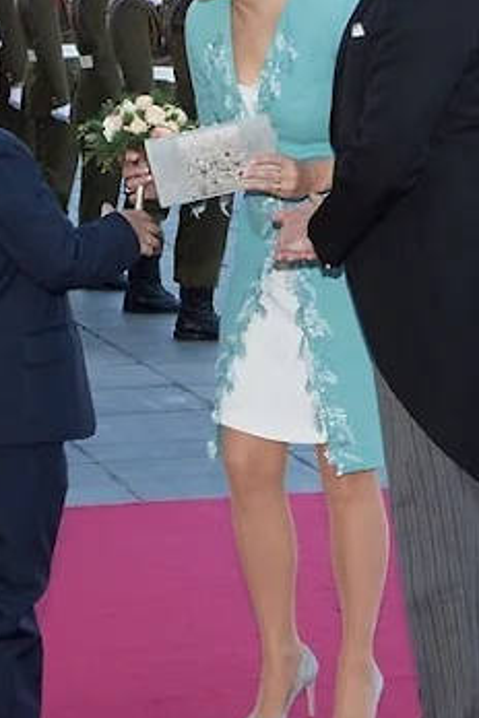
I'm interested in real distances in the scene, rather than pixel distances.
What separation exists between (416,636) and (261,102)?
1.11 metres

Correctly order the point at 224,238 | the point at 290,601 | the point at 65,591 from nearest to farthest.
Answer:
the point at 290,601 → the point at 65,591 → the point at 224,238

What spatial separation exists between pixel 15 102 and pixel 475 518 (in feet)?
29.1

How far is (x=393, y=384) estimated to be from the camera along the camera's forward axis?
403 cm

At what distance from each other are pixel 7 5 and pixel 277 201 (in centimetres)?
847

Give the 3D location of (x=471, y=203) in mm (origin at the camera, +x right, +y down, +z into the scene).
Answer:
(382, -256, 3903)

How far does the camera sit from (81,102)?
39.7 feet

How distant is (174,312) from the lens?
11.0 meters

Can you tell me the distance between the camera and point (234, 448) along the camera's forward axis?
4696 millimetres

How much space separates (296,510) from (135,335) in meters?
3.85

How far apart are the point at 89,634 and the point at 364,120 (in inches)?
78.9

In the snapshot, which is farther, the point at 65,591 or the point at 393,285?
the point at 65,591

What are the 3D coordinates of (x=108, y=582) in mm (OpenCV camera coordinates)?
(-328, 560, 5953)

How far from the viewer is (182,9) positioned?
10.8 meters

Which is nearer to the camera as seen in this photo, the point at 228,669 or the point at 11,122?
the point at 228,669

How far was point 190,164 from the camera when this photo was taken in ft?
14.2

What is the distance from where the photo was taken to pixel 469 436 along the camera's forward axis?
13.0 ft

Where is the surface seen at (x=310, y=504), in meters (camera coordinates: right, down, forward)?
(0.20, 0.42, 6.82)

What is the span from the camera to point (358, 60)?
3.95 m

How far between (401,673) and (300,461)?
241 cm

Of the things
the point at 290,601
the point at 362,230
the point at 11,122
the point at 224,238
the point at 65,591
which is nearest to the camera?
the point at 362,230

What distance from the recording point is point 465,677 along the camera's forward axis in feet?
13.2
